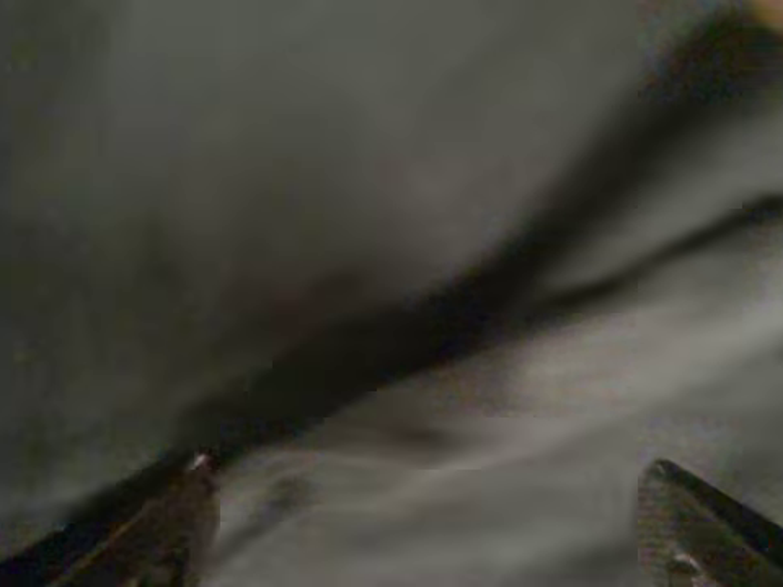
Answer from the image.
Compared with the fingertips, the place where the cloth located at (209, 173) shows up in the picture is higher.
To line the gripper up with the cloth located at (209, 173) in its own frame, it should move 5.9 centimeters left and 4.1 centimeters up.
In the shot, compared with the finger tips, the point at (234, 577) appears lower.
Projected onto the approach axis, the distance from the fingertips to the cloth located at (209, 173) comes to 7.2 centimeters.
